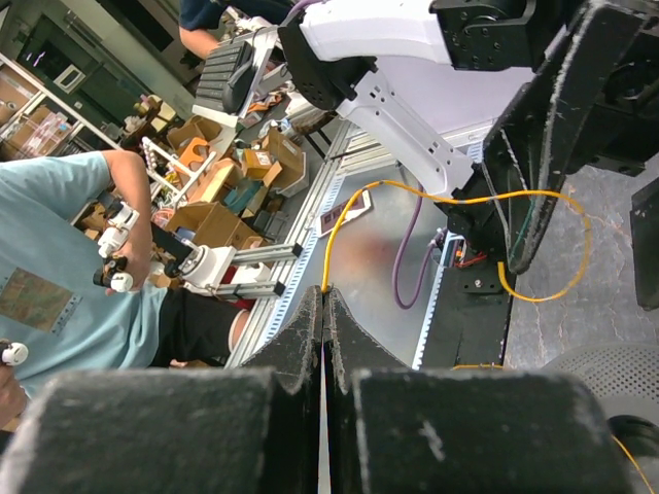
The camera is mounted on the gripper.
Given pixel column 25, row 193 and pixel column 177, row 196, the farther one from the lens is pixel column 177, row 196.
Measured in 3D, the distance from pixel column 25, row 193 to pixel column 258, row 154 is 2060 mm.
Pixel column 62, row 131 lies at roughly 3109 mm from the camera.
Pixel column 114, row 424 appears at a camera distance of 31 mm.
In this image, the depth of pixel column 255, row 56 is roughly 756 mm.
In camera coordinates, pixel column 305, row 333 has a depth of 101 mm.
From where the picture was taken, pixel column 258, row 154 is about 2878 mm away.
